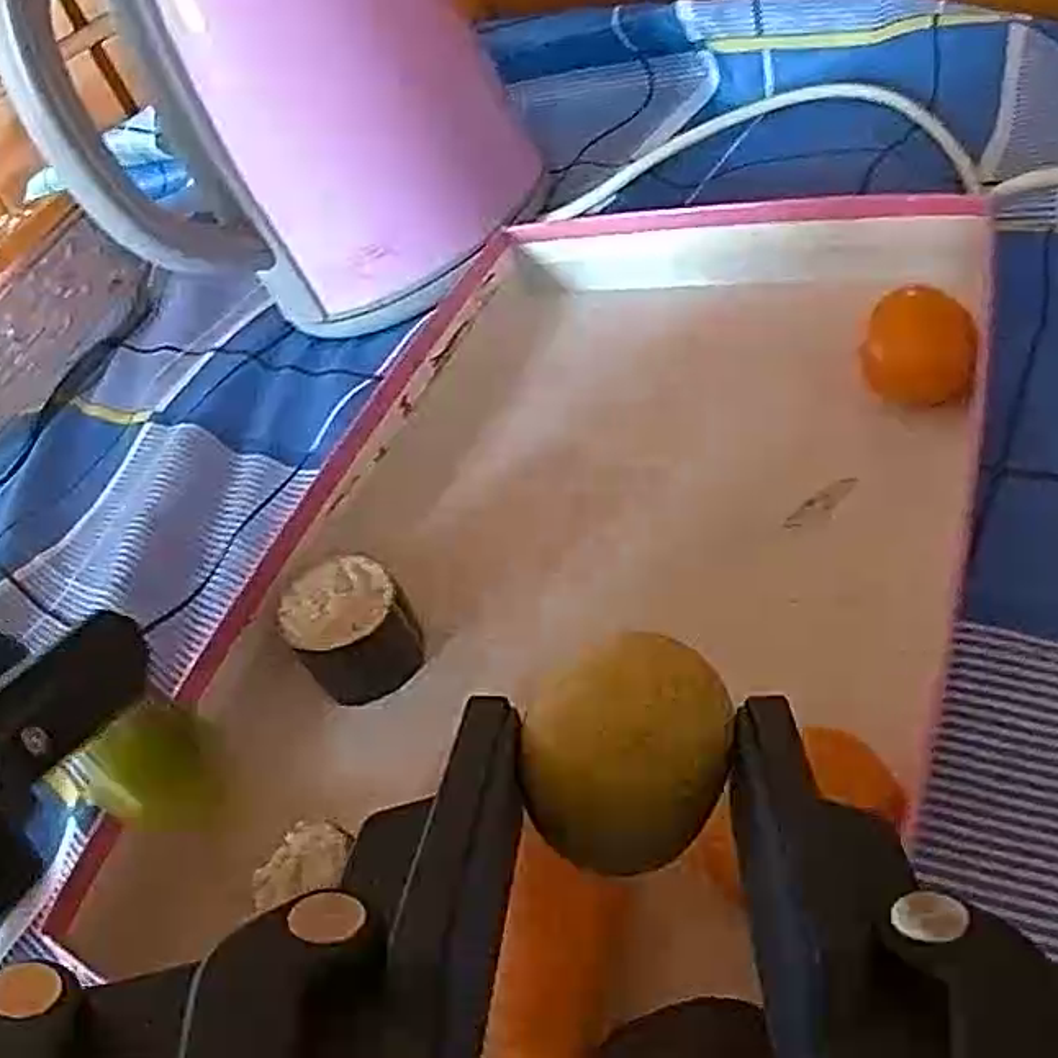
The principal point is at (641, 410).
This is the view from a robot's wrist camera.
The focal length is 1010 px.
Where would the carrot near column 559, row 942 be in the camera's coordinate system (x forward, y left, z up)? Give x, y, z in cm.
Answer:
17.7, 1.2, -9.4
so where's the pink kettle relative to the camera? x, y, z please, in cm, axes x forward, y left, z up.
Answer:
37.7, 11.3, 13.2
